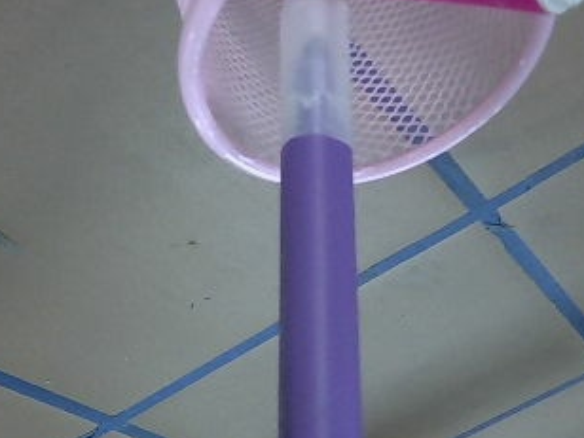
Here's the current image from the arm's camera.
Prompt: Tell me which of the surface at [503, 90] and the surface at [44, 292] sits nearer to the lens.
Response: surface at [503, 90]

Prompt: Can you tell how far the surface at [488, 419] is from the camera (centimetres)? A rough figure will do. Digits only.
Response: 63

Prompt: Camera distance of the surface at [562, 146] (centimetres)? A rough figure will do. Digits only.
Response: 41

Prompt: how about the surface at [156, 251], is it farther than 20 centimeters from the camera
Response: yes

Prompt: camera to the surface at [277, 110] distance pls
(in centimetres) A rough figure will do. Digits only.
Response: 24

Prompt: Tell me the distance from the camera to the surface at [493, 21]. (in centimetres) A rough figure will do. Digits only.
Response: 22

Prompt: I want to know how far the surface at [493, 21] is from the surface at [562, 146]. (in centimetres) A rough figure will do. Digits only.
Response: 20

